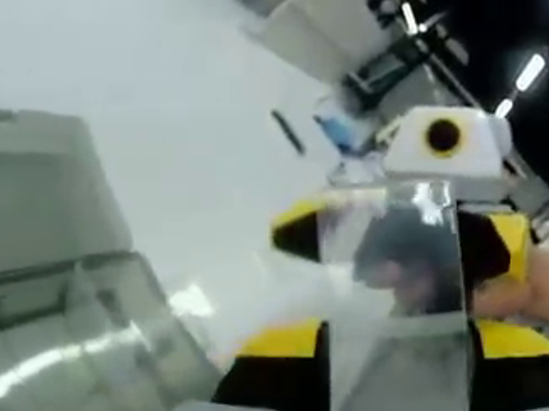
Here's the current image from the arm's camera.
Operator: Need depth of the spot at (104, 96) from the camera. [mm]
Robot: 357 mm
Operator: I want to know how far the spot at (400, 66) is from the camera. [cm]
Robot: 205.9 cm
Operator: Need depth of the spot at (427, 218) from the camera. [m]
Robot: 0.095 m
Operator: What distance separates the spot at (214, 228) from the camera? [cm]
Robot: 37.6 cm
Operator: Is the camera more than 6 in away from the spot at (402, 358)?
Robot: no
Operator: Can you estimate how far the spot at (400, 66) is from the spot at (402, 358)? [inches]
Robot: 90.7 in
